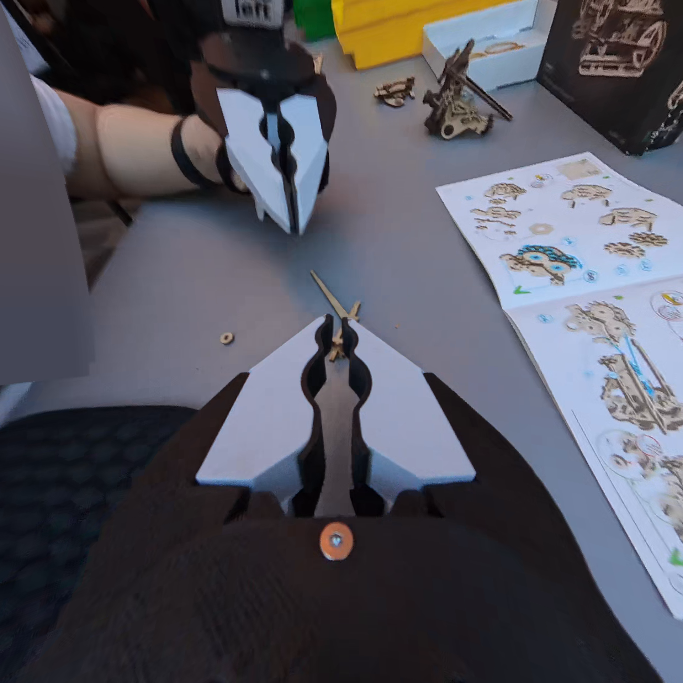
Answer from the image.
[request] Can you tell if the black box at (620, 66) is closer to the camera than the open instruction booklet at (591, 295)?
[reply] Nope
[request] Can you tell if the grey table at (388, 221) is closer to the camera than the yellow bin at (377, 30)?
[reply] Yep
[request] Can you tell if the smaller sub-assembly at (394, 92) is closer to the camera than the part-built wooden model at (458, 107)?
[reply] Nope
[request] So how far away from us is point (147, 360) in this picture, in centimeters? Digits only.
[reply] 22.4
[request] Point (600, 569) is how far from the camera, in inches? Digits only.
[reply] 4.7
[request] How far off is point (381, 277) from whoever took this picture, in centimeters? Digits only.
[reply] 22.8
